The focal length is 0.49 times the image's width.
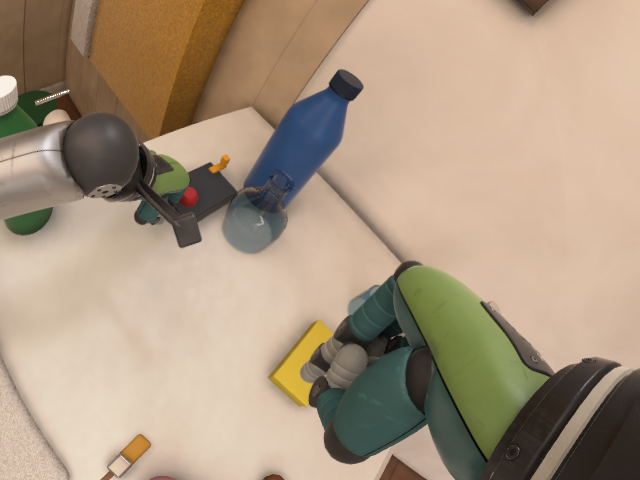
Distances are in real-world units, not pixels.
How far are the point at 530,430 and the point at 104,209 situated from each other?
1.752 feet

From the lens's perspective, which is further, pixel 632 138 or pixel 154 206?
pixel 632 138

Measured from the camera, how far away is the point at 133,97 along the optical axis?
0.78 meters

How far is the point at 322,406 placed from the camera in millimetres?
128

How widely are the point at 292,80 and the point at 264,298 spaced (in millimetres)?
482

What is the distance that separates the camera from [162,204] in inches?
10.21

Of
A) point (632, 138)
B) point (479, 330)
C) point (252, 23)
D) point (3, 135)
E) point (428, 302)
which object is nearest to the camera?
point (479, 330)

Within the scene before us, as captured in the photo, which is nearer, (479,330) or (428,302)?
(479,330)

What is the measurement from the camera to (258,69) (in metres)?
0.68

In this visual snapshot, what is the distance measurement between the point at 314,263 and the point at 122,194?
398 millimetres

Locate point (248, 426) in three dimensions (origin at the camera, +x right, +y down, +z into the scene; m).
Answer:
(-0.100, 0.260, 0.377)

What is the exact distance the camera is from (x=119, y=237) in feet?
1.33

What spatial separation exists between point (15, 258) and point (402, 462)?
183.4cm

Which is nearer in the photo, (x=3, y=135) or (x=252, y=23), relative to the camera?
(x=3, y=135)

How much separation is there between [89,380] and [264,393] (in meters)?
0.25

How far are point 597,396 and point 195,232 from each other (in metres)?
0.27

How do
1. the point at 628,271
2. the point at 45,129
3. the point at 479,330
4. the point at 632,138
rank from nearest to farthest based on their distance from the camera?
the point at 479,330 → the point at 45,129 → the point at 632,138 → the point at 628,271

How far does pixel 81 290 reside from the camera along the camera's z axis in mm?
339

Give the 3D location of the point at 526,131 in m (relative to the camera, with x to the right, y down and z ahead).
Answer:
(0.374, -0.197, 0.459)

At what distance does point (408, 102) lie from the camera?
0.55 meters

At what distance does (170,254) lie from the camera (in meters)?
0.44

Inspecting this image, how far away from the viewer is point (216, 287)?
46.1cm

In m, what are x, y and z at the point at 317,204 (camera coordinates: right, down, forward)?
(-0.005, -0.077, 0.678)
